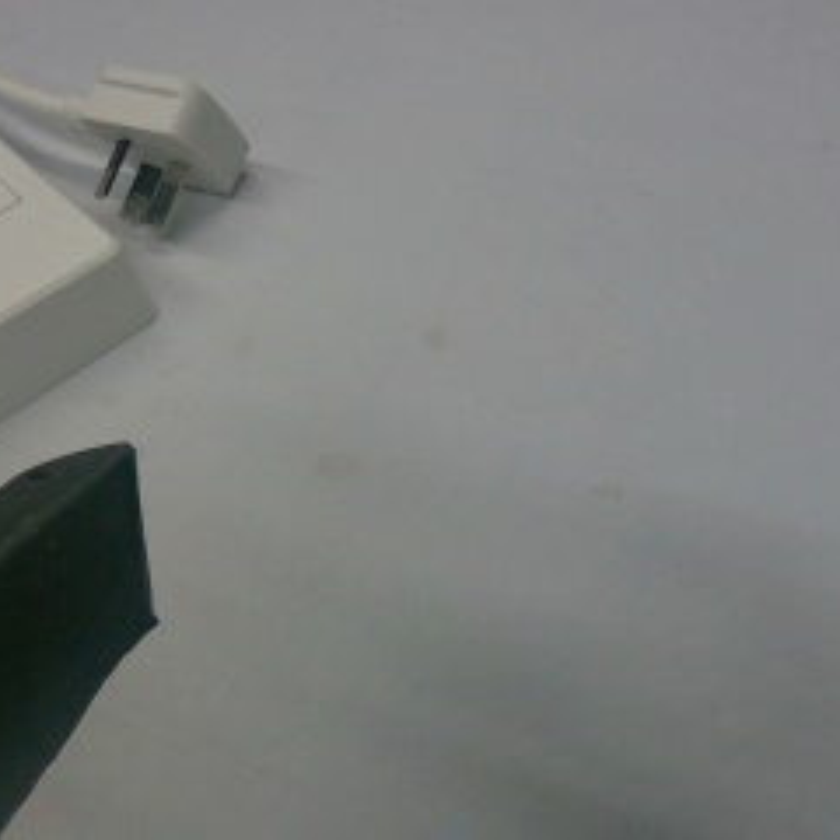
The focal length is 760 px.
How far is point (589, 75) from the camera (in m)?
0.266
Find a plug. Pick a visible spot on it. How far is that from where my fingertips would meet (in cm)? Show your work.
Where the fingertips would meet: pixel (503, 463), depth ≈ 11.2 cm
Plug: pixel (148, 110), depth ≈ 20.4 cm
Ahead = object depth − fingertip depth = 20.4 − 11.2 = 9.2 cm
Right of the fingertips ≈ -8.8 cm
Down from the fingertips ≈ -9.0 cm
Straight-line distance = √(ahead² + right² + down²) = √(9.2² + (-8.8)² + (-9.0)²) = 15.6 cm
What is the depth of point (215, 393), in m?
0.187
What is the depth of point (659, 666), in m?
0.139
